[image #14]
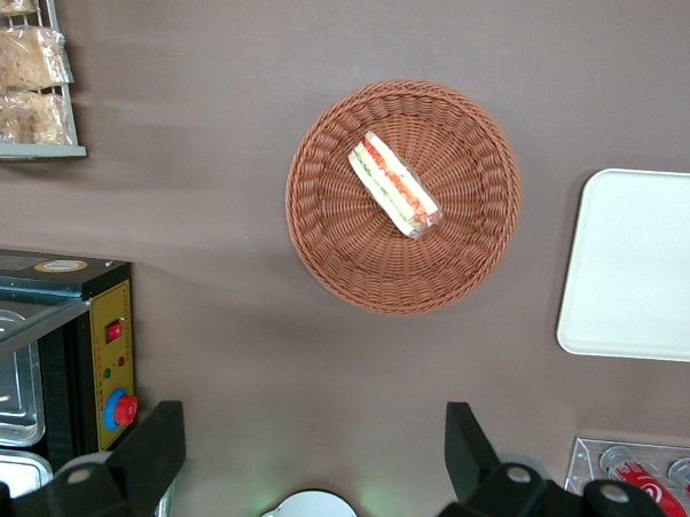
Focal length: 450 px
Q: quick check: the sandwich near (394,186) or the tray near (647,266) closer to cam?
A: the sandwich
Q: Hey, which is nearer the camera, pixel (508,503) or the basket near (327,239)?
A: pixel (508,503)
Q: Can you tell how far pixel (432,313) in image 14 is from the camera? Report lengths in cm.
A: about 64.6 centimetres
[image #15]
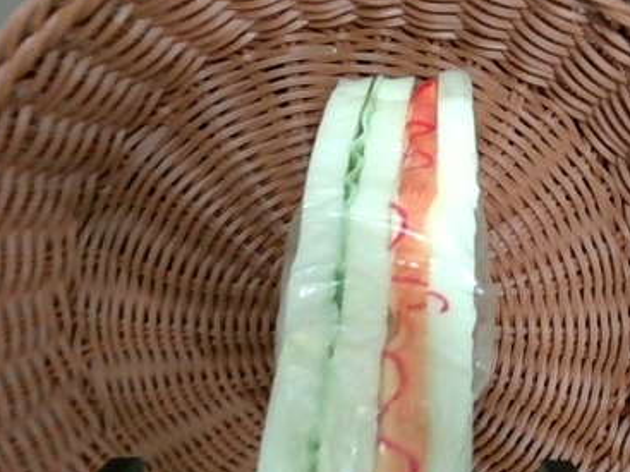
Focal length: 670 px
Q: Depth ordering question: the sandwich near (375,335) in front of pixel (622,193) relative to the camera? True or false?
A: true
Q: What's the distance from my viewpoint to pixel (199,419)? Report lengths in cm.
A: about 26.2 centimetres
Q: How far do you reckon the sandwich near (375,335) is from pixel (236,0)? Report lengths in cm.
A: about 12.6 centimetres
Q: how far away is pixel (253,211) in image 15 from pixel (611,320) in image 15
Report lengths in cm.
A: about 14.1 centimetres
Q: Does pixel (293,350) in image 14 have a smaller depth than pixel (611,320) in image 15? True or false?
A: false
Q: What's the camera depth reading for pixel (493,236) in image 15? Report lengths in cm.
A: about 23.6 centimetres
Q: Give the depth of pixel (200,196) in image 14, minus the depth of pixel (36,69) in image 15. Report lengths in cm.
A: 40.8 centimetres
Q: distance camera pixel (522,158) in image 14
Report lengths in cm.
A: about 58.8 centimetres
